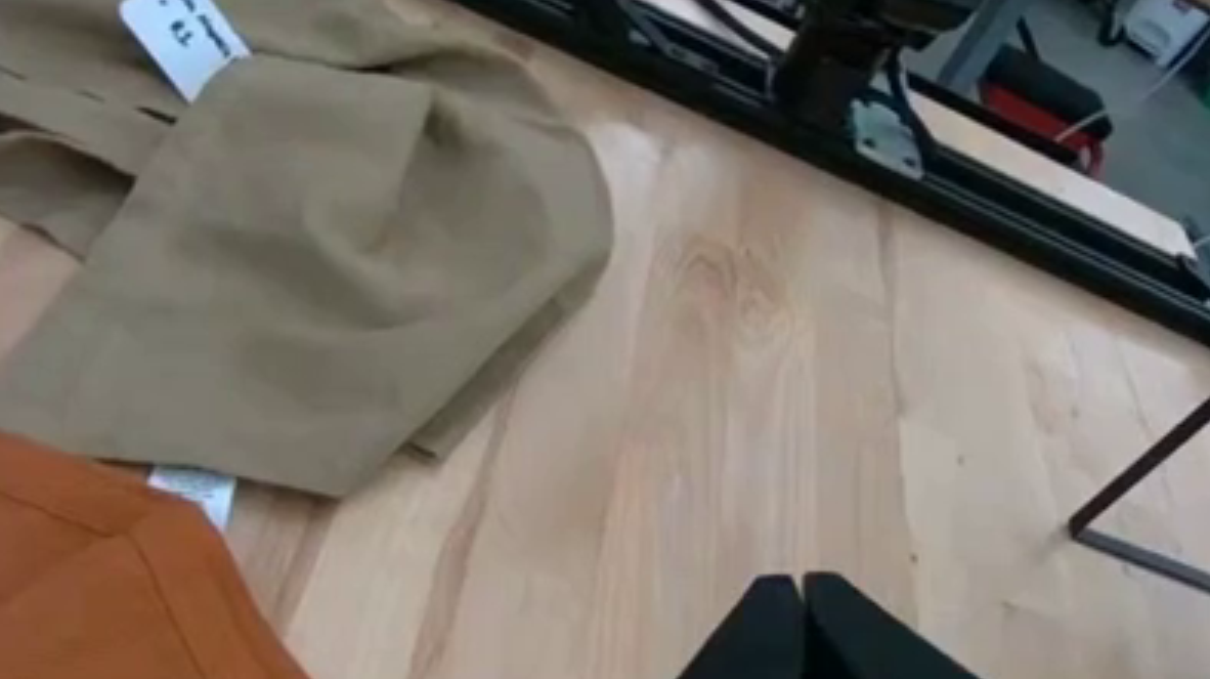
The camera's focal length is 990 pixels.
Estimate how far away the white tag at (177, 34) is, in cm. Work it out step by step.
True size ≈ 3.5 cm
Opposite edges: (150, 55), (213, 7)
Size in pixels = √((213 − 150)² + (55 − 7)²) = 79 px
Distance from the camera = focal length × true size / size in pixels = 990 × 3.5 / 79 = 43.9 cm
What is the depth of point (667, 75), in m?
0.604
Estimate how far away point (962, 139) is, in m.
0.749
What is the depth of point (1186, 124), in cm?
367.3
